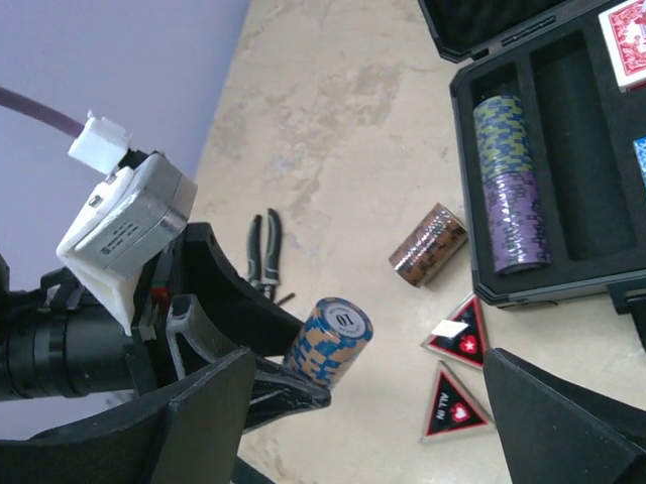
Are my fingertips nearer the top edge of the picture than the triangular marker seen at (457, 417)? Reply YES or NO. YES
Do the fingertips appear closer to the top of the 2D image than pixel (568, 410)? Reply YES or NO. YES
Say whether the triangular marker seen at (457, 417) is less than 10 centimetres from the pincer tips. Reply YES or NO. NO
